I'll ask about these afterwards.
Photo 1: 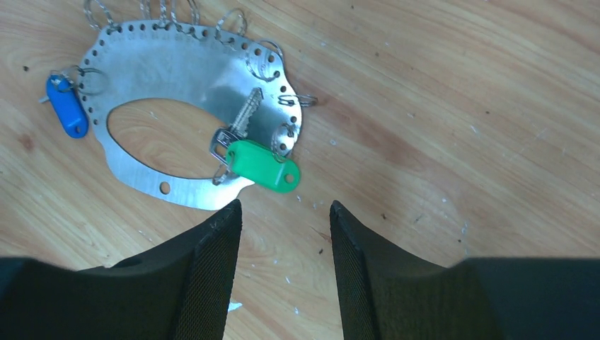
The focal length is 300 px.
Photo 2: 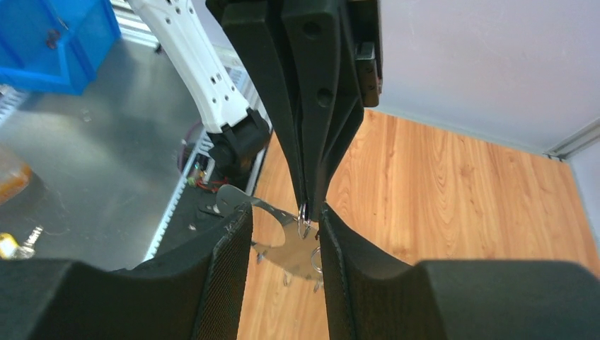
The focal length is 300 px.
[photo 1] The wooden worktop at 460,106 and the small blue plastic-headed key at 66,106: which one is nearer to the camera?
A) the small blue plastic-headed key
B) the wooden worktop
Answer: B
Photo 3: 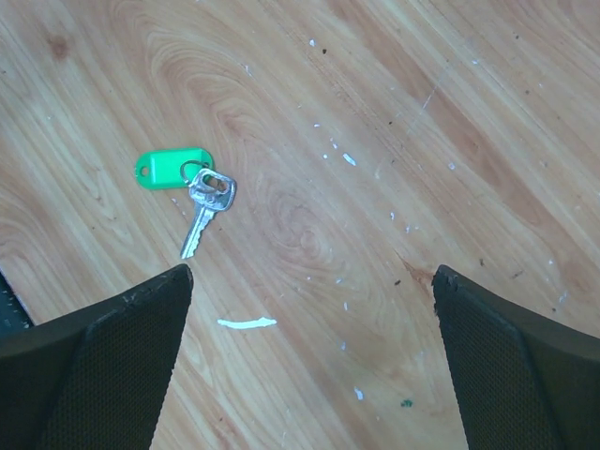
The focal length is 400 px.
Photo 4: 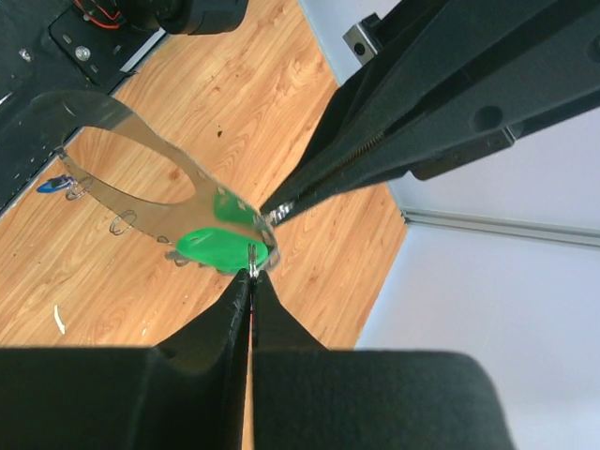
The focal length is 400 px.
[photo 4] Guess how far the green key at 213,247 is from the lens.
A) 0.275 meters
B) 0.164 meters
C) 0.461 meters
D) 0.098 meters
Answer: B
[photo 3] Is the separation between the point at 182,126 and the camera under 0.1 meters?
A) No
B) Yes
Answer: A
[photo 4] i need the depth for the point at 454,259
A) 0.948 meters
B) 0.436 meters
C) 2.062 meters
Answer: A
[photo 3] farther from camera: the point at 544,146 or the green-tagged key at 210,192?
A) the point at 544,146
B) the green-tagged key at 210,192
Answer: B
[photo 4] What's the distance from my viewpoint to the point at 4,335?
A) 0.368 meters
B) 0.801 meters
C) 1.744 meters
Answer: A
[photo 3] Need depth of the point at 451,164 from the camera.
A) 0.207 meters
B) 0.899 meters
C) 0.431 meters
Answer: A
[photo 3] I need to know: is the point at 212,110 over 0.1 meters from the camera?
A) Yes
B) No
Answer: A
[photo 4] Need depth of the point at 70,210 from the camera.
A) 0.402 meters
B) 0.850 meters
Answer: A
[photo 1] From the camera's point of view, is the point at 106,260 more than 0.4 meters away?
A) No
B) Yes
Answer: A
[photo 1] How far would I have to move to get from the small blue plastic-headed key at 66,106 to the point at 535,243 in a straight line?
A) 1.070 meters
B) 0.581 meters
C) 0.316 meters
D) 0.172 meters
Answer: C
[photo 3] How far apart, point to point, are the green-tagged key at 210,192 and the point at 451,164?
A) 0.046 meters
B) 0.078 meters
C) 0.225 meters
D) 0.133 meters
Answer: D
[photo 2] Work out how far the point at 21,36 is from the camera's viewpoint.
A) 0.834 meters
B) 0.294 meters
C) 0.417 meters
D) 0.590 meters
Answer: D
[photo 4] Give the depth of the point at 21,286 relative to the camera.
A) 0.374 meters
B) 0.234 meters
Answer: A
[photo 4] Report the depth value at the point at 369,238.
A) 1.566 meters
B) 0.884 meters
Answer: B
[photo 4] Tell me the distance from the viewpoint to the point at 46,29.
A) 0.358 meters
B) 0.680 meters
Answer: A
